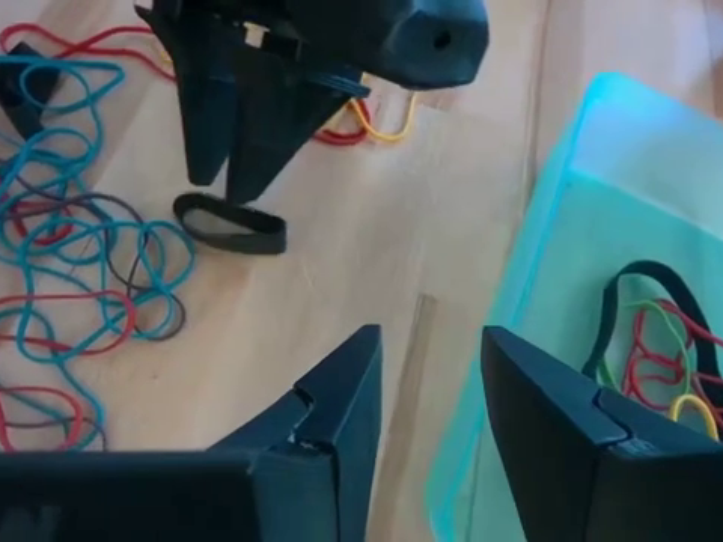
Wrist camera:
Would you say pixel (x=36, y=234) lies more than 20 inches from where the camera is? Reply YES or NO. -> NO
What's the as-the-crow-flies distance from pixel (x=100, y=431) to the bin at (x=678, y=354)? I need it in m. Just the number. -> 0.293
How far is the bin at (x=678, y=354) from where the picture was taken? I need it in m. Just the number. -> 0.262
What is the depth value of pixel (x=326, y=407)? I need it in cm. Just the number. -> 6.9
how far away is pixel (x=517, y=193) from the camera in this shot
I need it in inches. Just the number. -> 11.7
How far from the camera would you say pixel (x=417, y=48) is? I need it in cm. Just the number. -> 14.7
